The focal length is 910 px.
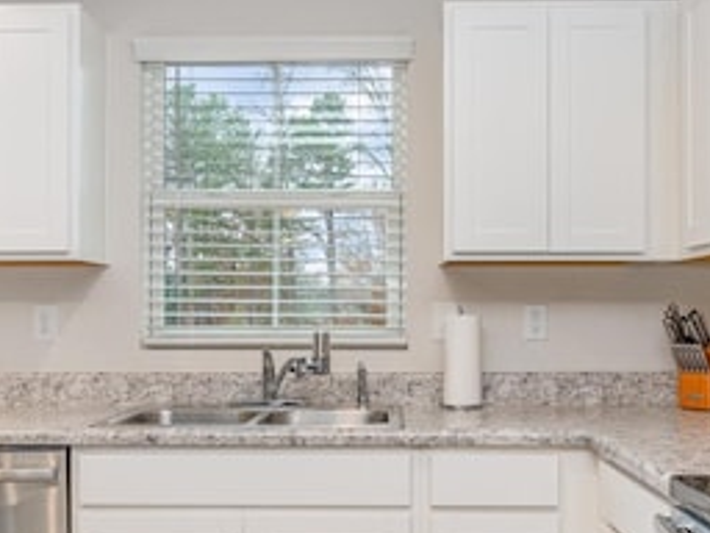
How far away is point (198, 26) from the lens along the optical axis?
3197 mm

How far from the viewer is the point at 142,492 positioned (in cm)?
241

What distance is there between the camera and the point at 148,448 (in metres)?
2.41

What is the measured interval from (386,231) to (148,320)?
2.87 feet

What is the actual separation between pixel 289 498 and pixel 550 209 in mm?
1148

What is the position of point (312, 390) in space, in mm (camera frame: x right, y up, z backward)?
(-144, -419, -3060)

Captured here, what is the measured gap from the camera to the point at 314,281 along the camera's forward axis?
3.16 m

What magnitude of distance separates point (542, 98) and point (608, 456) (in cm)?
112

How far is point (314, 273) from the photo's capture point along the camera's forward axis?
3.17m

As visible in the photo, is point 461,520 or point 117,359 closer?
point 461,520

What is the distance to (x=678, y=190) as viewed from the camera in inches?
106

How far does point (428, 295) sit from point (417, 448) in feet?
2.75

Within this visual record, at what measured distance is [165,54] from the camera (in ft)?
10.4

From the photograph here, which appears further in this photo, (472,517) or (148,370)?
(148,370)

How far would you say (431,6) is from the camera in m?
3.16

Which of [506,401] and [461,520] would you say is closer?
[461,520]

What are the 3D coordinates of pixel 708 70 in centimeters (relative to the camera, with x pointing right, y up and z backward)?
(93, 51, -243)

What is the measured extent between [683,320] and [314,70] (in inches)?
58.6

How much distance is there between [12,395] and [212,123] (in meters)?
1.15

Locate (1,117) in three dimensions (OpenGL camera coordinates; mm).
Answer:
(-1081, 449, -2851)

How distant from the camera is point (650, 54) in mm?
2737
